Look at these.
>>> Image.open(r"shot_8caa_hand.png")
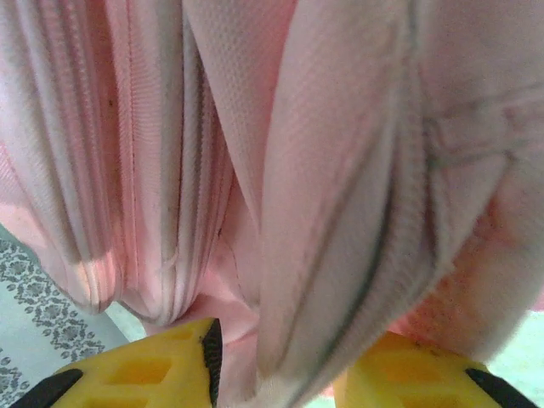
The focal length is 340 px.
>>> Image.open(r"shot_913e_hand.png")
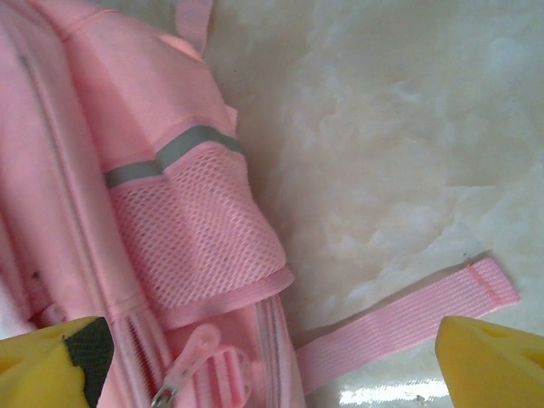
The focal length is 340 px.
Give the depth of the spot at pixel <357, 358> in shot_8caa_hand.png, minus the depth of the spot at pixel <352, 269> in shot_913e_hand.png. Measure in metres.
-0.125 m
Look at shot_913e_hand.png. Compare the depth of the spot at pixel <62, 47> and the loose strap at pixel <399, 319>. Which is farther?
the loose strap at pixel <399, 319>
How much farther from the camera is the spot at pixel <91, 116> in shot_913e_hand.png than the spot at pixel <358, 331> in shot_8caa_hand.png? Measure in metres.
0.087 m
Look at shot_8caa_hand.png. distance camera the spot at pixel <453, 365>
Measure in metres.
around 0.075 m
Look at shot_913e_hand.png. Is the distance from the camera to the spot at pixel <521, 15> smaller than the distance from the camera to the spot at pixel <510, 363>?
nope
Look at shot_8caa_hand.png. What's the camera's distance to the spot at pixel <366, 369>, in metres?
around 0.076 m
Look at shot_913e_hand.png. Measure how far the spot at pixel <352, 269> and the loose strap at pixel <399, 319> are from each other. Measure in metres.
around 0.039 m
